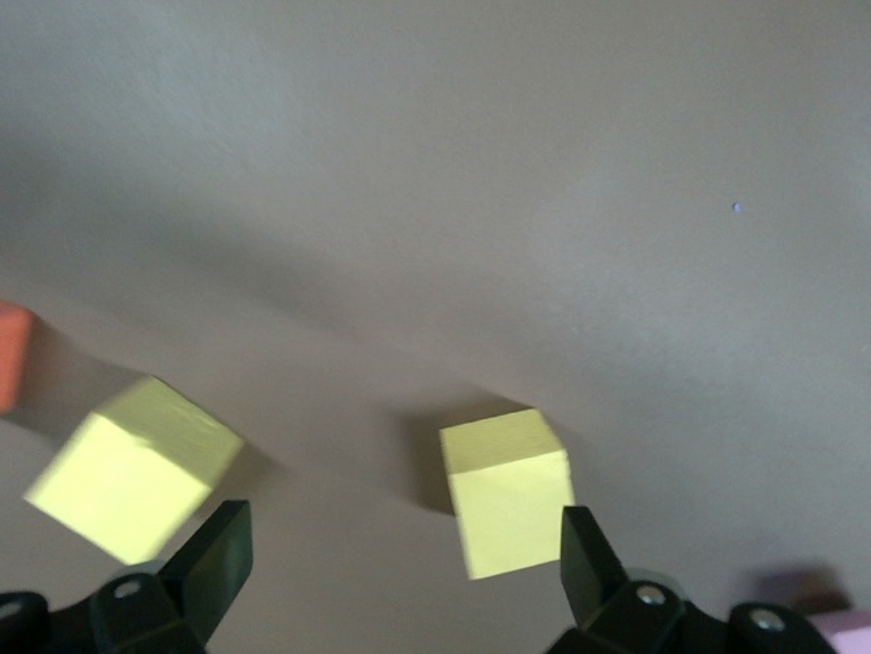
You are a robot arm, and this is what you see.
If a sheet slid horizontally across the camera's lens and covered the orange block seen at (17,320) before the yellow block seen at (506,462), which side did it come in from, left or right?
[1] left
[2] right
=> [1] left
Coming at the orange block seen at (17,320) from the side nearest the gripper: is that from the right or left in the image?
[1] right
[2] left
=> [1] right
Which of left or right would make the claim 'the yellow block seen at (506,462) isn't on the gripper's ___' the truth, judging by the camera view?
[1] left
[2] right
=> [1] left
